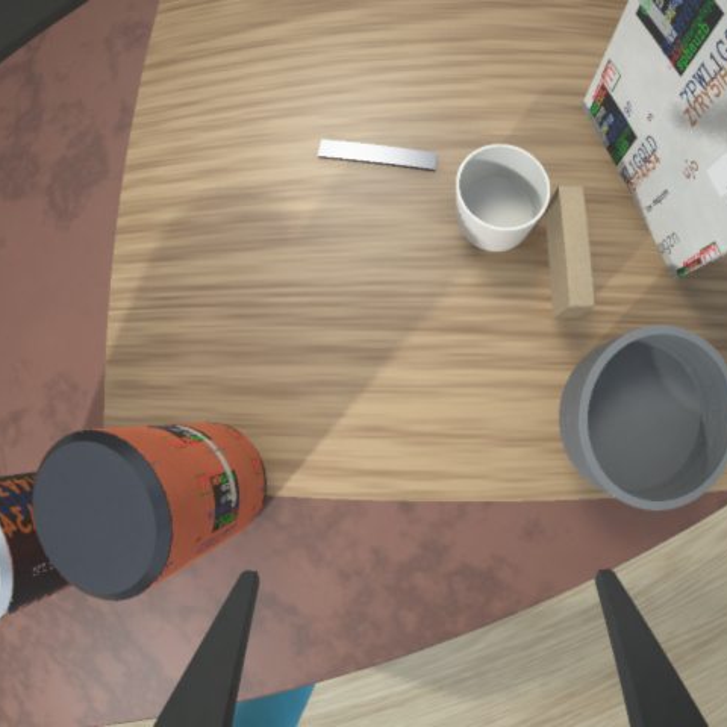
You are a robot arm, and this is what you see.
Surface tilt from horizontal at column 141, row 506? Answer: 0°
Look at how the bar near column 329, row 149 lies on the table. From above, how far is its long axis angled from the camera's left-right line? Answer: 10°
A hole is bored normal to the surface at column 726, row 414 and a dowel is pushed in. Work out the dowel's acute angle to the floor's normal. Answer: 88°
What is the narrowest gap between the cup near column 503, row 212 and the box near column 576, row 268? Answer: 6 mm
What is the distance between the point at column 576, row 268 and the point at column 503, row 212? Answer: 58 mm
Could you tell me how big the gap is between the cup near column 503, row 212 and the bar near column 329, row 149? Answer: 21 mm
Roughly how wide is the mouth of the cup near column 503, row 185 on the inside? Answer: 44 mm
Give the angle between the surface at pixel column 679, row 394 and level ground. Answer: 0°
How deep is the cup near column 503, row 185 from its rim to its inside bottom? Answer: 35 mm
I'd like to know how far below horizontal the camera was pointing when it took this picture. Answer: 82°
